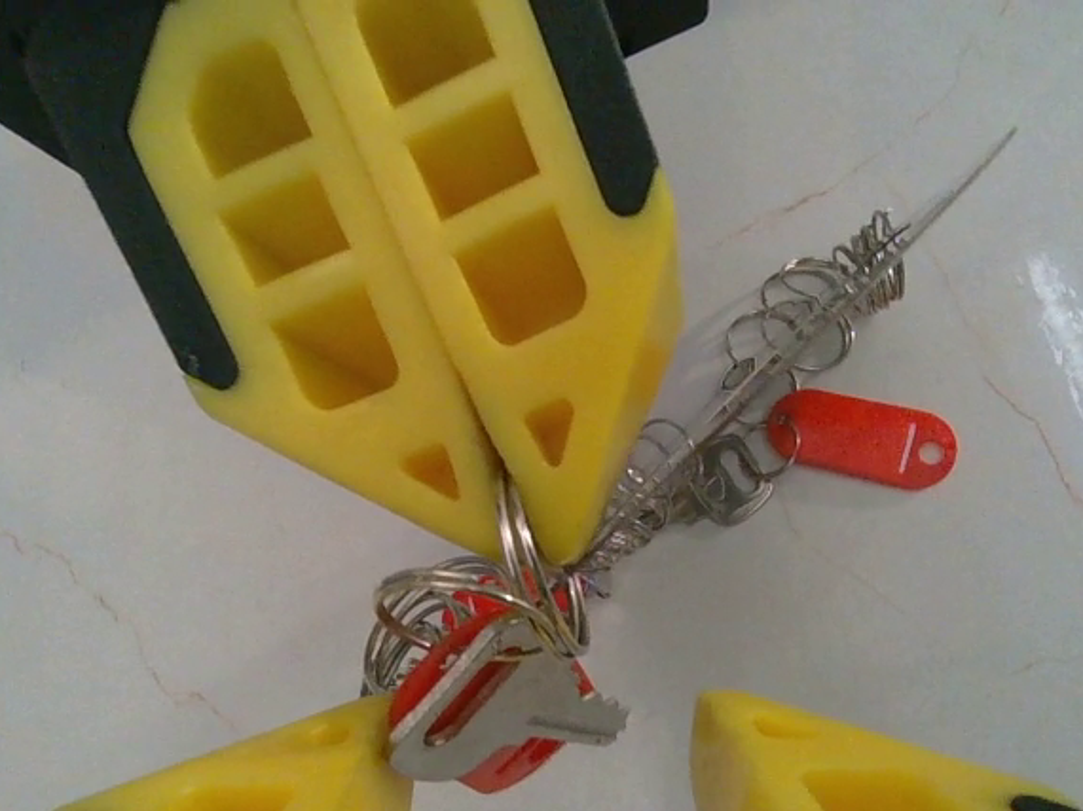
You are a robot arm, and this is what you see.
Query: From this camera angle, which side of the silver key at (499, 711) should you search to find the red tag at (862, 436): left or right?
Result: right
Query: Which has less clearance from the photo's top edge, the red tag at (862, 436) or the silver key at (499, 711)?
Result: the red tag
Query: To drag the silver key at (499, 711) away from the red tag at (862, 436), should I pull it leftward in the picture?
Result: yes
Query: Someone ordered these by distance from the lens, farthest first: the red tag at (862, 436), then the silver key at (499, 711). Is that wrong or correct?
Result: correct
